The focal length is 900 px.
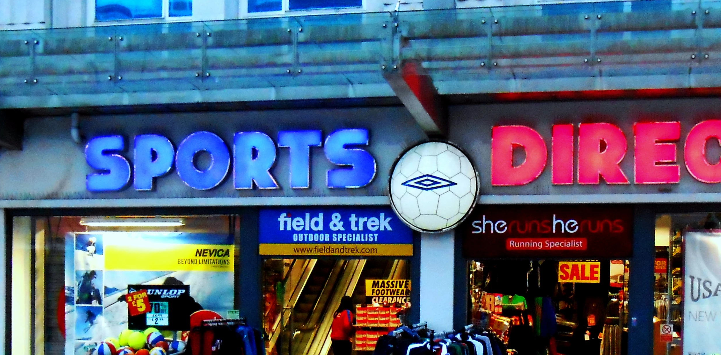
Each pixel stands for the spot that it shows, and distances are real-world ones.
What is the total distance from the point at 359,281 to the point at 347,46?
24.8ft

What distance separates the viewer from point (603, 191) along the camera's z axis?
10.1 m

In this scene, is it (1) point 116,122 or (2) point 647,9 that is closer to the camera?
(2) point 647,9

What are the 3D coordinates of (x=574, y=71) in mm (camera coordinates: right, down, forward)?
(2182, -1077, 9147)

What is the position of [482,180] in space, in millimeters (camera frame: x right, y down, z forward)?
(1432, 38, 10524)

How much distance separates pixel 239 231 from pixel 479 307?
390cm

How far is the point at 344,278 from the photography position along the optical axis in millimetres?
16065

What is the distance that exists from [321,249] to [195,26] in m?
3.16

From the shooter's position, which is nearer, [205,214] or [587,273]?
[205,214]

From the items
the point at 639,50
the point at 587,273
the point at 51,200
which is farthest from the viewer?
the point at 587,273

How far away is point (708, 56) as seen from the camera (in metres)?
8.34

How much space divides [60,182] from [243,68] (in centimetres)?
389

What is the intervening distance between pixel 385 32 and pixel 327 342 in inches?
330

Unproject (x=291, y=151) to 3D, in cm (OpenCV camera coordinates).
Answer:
(-83, -32, 1113)

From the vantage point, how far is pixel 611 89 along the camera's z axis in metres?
9.41

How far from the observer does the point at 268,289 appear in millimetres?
13581

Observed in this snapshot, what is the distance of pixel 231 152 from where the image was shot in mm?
11360

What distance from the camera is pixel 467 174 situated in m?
10.5

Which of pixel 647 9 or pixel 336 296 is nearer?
pixel 647 9

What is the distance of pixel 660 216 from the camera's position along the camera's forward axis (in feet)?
33.3

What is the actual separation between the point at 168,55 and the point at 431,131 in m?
3.00

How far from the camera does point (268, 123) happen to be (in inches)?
444

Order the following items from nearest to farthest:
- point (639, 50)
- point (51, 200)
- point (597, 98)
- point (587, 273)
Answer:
1. point (639, 50)
2. point (597, 98)
3. point (51, 200)
4. point (587, 273)
